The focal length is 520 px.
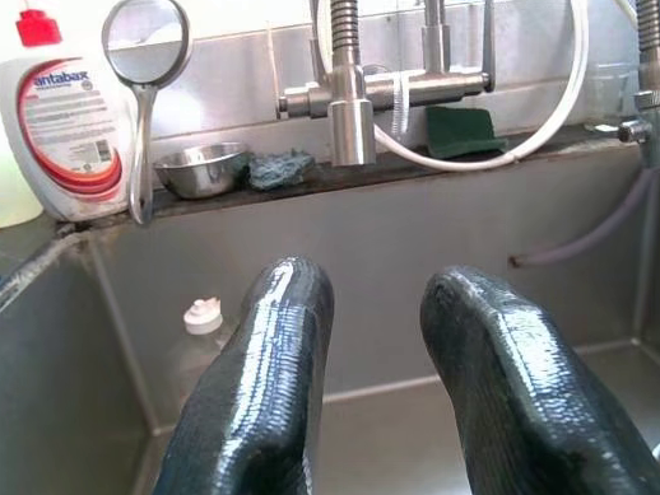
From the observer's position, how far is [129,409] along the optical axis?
1.518 feet

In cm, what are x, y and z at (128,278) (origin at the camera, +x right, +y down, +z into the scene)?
(-17.6, 2.7, 44.8)

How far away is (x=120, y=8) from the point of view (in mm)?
431

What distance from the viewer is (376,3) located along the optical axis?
0.462 meters

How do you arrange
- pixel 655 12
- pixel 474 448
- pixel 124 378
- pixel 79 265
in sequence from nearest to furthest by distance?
1. pixel 474 448
2. pixel 655 12
3. pixel 79 265
4. pixel 124 378

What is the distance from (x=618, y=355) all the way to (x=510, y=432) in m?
0.543

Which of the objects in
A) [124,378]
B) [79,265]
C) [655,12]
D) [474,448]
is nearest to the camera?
[474,448]

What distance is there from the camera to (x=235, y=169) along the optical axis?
0.440 meters

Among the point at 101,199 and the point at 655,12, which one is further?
the point at 101,199

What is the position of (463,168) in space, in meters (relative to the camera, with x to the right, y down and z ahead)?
(0.114, -0.067, 0.428)

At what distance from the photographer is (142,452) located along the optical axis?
1.549 feet

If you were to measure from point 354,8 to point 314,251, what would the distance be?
0.777ft

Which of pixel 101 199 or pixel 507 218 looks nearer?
pixel 101 199

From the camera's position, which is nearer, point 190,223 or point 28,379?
point 28,379

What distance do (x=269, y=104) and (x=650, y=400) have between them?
17.64 inches

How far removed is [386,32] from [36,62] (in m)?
0.289

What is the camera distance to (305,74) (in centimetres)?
46.4

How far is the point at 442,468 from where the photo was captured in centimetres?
43.2

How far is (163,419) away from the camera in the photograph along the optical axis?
0.499 m

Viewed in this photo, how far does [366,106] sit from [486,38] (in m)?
0.237

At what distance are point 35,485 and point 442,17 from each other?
1.455 feet

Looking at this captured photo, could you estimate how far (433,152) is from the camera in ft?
1.490

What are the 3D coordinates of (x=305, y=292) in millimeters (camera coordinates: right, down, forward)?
(-4, 7, 81)
